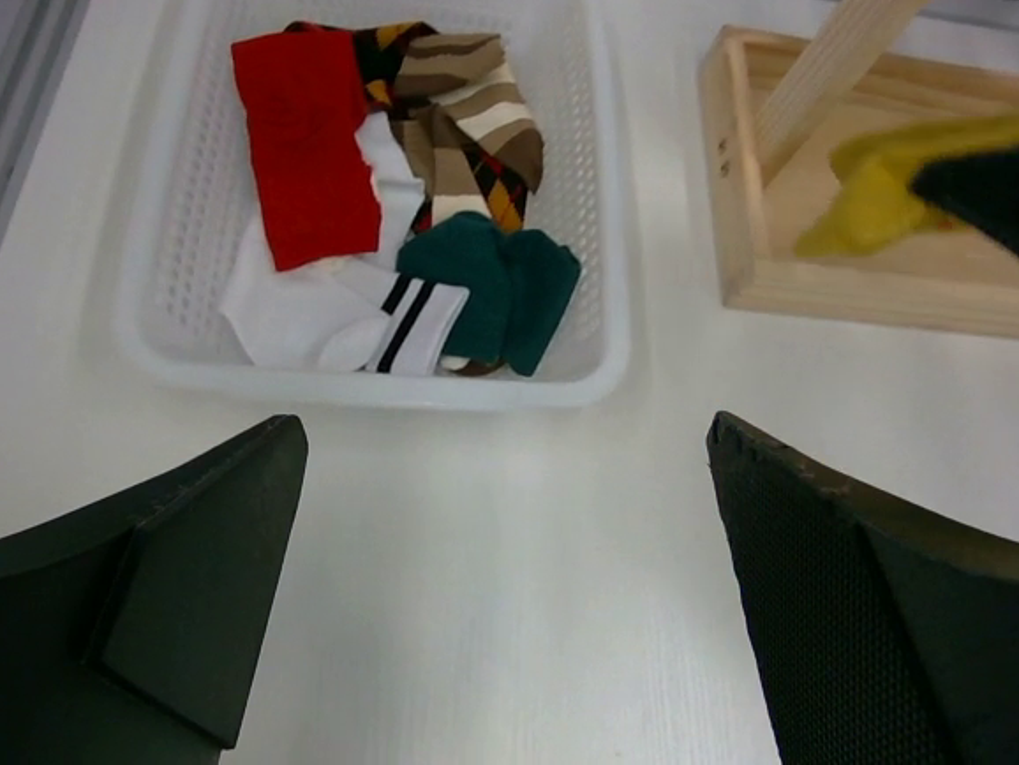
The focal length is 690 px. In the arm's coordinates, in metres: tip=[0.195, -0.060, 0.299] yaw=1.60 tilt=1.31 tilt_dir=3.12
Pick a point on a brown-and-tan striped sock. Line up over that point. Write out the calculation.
Brown-and-tan striped sock: at (469, 122)
Going straight down, the gripper lands at: (421, 577)
Offset right in the picture ≈ 0.017 m
Offset up in the picture ≈ 0.302 m
Picture right, in the arm's axes = (cos(yaw), sin(yaw)) = (cos(1.60), sin(1.60)) = (-0.029, 1.000)
Picture up, in the arm's axes = (-sin(yaw), cos(yaw)) = (-1.000, -0.029)
Move = offset right × picture right + offset up × picture up = 0.017 × (-0.029, 1.000) + 0.302 × (-1.000, -0.029) = (-0.302, 0.008) m
Goal = tip + move = (0.195, -0.060) + (-0.302, 0.008) = (-0.107, -0.052) m
Distance to move = √((-0.302)² + 0.008²) = 0.302 m
Already lined up (within 0.02 m)? 0.302 ≥ 0.02, so no
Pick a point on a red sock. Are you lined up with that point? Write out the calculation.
Red sock: at (307, 140)
Going straight down, the gripper lands at: (421, 577)
Offset right in the picture ≈ -0.090 m
Offset up in the picture ≈ 0.263 m
Picture right, in the arm's axes = (cos(yaw), sin(yaw)) = (cos(1.60), sin(1.60)) = (-0.029, 1.000)
Picture up, in the arm's axes = (-sin(yaw), cos(yaw)) = (-1.000, -0.029)
Move = offset right × picture right + offset up × picture up = -0.090 × (-0.029, 1.000) + 0.263 × (-1.000, -0.029) = (-0.260, -0.098) m
Goal = tip + move = (0.195, -0.060) + (-0.260, -0.098) = (-0.065, -0.158) m
Distance to move = √((-0.260)² + (-0.098)²) = 0.278 m
Lined up (within 0.02 m)? 0.278 ≥ 0.02, so no
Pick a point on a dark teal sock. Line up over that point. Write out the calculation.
Dark teal sock: at (496, 281)
Going straight down, the gripper lands at: (421, 577)
Offset right in the picture ≈ 0.035 m
Offset up in the picture ≈ 0.170 m
Picture right, in the arm's axes = (cos(yaw), sin(yaw)) = (cos(1.60), sin(1.60)) = (-0.029, 1.000)
Picture up, in the arm's axes = (-sin(yaw), cos(yaw)) = (-1.000, -0.029)
Move = offset right × picture right + offset up × picture up = 0.035 × (-0.029, 1.000) + 0.170 × (-1.000, -0.029) = (-0.171, 0.030) m
Goal = tip + move = (0.195, -0.060) + (-0.171, 0.030) = (0.024, -0.030) m
Distance to move = √((-0.171)² + 0.030²) = 0.174 m
Already lined up (within 0.02 m)? 0.174 ≥ 0.02, so no
